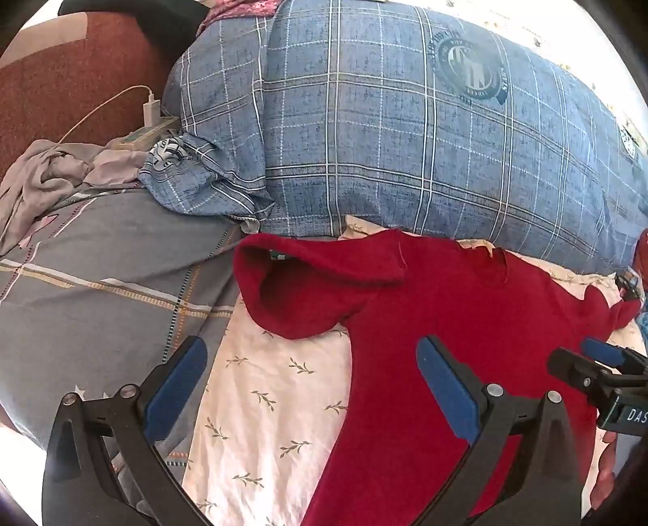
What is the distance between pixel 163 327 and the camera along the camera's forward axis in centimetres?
21.7

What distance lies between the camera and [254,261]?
24.8cm

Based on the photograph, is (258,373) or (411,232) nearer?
(258,373)

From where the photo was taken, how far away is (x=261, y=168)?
0.342 meters

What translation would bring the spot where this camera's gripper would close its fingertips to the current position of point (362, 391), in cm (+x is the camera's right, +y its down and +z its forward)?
(4.2, 7.0, 5.3)

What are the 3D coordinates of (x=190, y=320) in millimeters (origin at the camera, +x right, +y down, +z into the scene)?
(-133, 61, 244)

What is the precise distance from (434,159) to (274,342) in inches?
13.03

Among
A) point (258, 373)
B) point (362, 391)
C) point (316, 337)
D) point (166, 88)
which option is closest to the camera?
point (362, 391)

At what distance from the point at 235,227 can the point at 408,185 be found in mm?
266

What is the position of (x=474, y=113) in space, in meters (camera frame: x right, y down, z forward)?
(0.258, -0.240, 0.276)

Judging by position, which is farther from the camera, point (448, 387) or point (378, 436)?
point (378, 436)

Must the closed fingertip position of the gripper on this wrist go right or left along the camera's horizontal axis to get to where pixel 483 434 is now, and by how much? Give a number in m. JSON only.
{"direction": "right", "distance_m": 0.047}

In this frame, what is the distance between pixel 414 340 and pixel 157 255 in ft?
0.929

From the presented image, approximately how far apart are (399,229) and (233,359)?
307mm

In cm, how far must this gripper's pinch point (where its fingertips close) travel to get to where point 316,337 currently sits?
11.2

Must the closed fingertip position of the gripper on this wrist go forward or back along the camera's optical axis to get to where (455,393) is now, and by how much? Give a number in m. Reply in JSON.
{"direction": "back", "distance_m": 0.062}

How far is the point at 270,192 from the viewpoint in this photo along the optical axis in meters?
0.387

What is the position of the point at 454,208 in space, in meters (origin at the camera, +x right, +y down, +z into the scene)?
(0.222, -0.088, 0.336)

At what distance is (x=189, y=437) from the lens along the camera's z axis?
0.520 ft

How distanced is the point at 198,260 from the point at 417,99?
1.254ft

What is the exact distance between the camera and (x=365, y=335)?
21.9 cm

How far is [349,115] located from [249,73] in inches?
6.92

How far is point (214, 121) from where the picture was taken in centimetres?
34.2

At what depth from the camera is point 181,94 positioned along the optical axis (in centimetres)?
31.5

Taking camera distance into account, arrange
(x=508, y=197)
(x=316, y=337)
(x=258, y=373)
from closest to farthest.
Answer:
(x=258, y=373) < (x=316, y=337) < (x=508, y=197)

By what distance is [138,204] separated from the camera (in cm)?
25.5

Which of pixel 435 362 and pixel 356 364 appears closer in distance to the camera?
pixel 435 362
